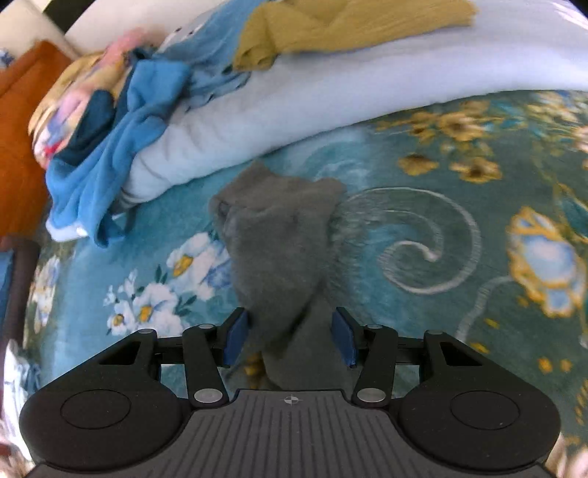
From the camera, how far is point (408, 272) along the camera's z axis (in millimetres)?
187

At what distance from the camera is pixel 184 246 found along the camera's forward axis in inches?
11.74

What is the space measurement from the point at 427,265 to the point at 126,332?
333mm

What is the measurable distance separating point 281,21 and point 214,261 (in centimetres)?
31.4

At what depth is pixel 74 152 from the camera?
13.12 inches

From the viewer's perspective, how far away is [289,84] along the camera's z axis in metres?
0.265

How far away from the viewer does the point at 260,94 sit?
282mm

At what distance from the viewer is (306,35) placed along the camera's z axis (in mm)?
250

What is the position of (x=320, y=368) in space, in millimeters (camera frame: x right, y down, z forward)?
(18, 71, 157)

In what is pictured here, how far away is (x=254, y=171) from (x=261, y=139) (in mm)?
50

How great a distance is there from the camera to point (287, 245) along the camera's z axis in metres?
0.182

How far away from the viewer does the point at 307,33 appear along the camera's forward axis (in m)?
0.250

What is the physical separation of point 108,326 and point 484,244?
17.09 inches

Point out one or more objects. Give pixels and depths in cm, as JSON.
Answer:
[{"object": "rolled pale blue quilt", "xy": [312, 110], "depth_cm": 25.5}]

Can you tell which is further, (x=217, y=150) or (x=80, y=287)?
(x=80, y=287)

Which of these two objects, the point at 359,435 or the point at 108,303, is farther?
the point at 108,303

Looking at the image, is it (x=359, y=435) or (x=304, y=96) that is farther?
(x=304, y=96)

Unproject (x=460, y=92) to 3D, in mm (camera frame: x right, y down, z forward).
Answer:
(176, -166, 211)
